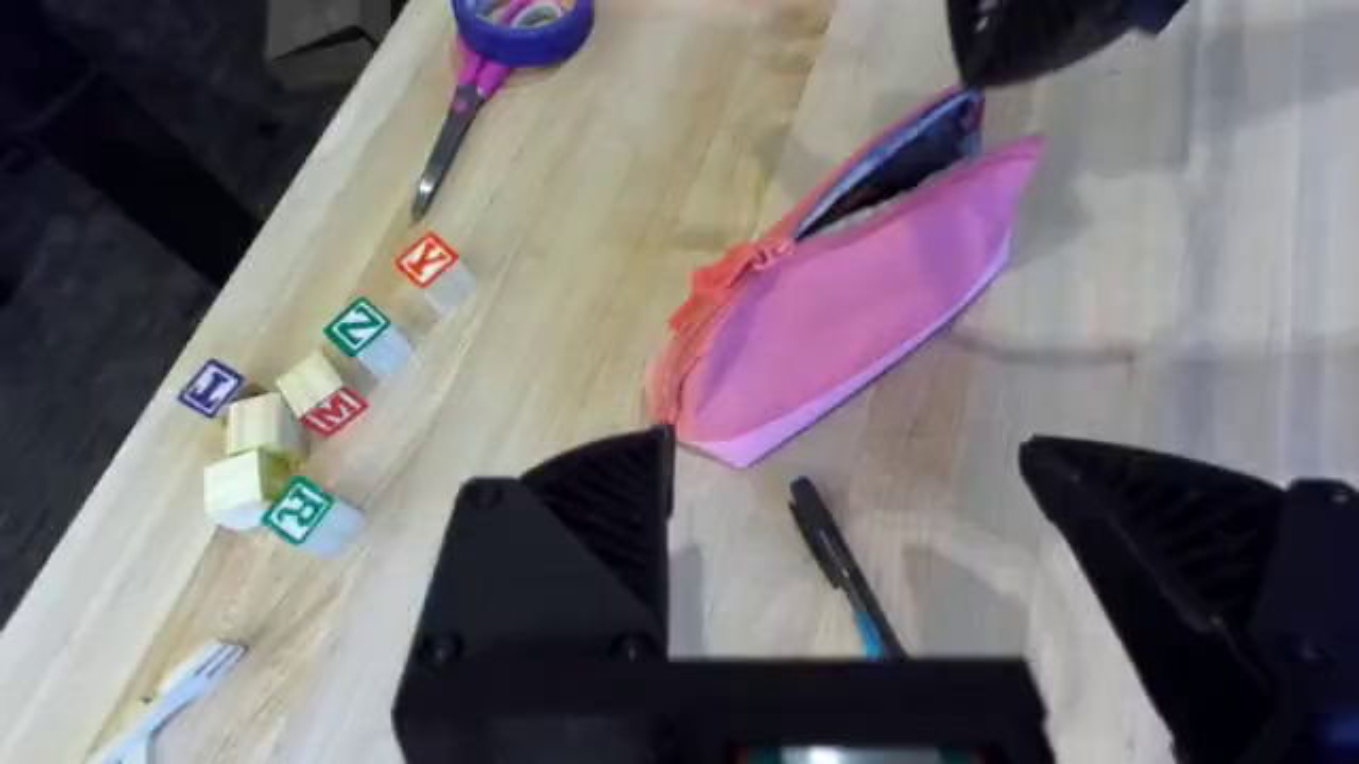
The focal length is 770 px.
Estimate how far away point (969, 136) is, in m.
0.408
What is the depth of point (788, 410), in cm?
38.1
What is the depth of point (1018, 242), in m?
0.440
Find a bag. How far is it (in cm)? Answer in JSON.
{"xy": [822, 298], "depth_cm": 35.6}
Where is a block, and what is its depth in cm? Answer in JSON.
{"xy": [313, 521], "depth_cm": 38.7}
